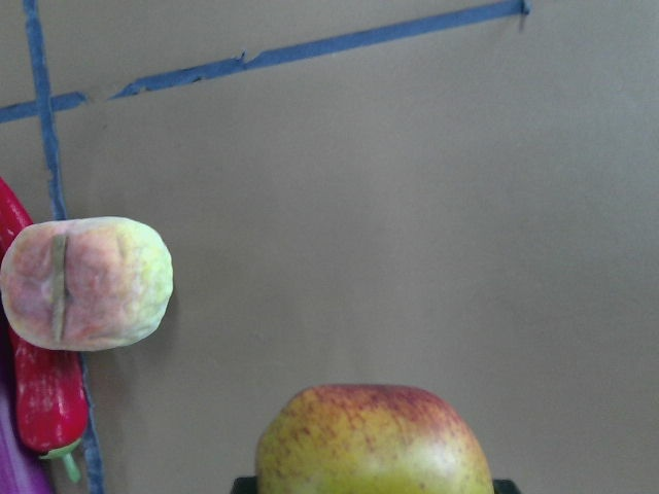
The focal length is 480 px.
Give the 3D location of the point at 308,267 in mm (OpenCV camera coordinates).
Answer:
(-14, 13, 289)

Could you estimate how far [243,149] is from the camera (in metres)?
0.29

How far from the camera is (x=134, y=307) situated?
0.23 meters

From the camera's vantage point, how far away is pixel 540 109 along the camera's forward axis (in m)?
0.29

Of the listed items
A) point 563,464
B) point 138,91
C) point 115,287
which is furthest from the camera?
point 138,91

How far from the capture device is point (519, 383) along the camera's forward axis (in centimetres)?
28.0

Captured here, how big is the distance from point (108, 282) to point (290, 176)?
4.78 inches

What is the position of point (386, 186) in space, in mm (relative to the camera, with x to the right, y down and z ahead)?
(34, -36, 291)

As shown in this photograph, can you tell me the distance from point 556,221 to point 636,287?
0.06 m

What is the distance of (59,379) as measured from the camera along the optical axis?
10.40 inches

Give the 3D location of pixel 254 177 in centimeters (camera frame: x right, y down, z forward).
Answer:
(-4.7, -4.2, 29.4)

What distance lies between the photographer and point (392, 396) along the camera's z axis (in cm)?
14.6

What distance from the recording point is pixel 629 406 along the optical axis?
0.908 ft

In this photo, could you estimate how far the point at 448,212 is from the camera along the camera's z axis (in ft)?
0.95

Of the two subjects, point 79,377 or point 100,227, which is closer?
point 100,227

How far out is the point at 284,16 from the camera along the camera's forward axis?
301mm

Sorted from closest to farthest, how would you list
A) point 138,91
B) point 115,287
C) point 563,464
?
1. point 115,287
2. point 563,464
3. point 138,91

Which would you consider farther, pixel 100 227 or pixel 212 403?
pixel 212 403

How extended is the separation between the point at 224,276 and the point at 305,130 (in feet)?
0.34

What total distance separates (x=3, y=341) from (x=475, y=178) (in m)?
0.29

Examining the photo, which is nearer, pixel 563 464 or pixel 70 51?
pixel 563 464

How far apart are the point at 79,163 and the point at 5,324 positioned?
0.10m

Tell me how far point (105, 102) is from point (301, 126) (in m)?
0.12
